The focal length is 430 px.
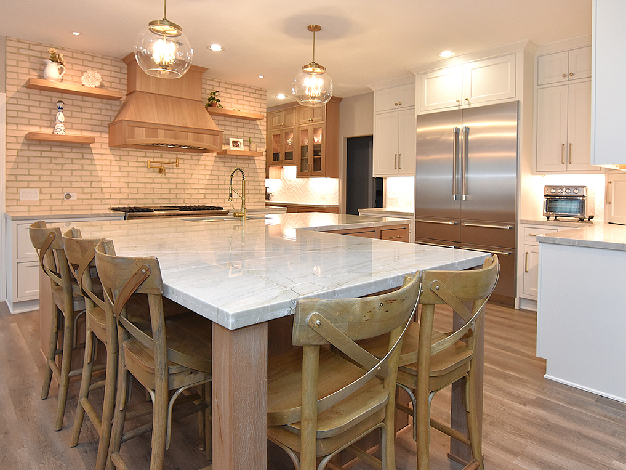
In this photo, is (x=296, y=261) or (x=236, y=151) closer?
(x=296, y=261)

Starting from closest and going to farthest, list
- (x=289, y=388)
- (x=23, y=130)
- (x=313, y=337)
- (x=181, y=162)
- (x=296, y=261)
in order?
(x=313, y=337)
(x=289, y=388)
(x=296, y=261)
(x=23, y=130)
(x=181, y=162)

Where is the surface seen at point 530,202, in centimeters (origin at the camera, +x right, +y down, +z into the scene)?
(232, -35, 458)

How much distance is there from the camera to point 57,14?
12.3 feet

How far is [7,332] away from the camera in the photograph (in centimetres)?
345

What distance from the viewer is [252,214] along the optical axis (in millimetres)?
5414

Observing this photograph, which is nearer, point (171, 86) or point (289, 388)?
point (289, 388)

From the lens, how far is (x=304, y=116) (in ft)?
23.2

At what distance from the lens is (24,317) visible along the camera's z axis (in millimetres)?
3902

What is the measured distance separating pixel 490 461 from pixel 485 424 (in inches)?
12.2

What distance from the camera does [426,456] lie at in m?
1.35

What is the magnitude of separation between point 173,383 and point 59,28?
4.17 meters

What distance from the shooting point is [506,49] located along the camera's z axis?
4404mm

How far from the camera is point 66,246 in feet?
5.75

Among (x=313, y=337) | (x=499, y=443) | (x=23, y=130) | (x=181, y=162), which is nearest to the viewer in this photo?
(x=313, y=337)

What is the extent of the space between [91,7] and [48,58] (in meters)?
1.37

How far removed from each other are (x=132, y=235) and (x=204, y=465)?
4.35 feet

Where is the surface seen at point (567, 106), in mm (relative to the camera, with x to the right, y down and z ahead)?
(2545, -1289, 4290)

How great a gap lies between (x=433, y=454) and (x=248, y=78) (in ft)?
17.0

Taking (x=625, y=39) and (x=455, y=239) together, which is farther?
(x=455, y=239)

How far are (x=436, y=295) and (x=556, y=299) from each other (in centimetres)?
184

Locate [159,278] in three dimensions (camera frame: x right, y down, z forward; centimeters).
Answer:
(-44, 12, 122)

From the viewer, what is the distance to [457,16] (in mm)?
3709
